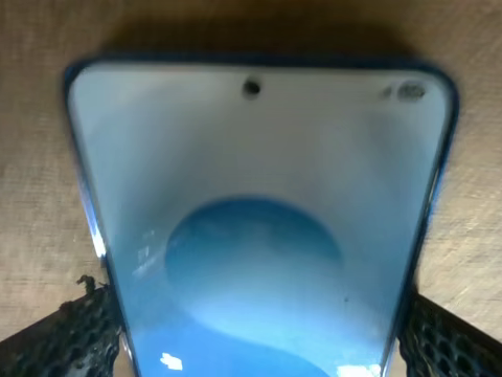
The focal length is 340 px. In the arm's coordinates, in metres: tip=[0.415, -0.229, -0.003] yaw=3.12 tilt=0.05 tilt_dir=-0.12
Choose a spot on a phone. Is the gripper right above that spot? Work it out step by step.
Phone: pixel (261, 160)
Where the gripper would land: (262, 309)
Gap right in the image ≈ 0.000 m
Gap up in the image ≈ 0.046 m
Image right, in the arm's axes = (cos(yaw), sin(yaw)) = (cos(3.12), sin(3.12)) = (-1.000, 0.022)
Image up, in the arm's axes = (-sin(yaw), cos(yaw)) = (-0.022, -1.000)
Move = gap right × image right + gap up × image up = 0.000 × (-1.000, 0.022) + 0.046 × (-0.022, -1.000) = (-0.001, -0.046) m
Target = tip + move = (0.415, -0.229) + (-0.001, -0.046) = (0.414, -0.275) m
Distance to move = √((-0.001)² + (-0.046)²) = 0.046 m
Lined up (within 0.02 m)? 0.046 ≥ 0.02, so no
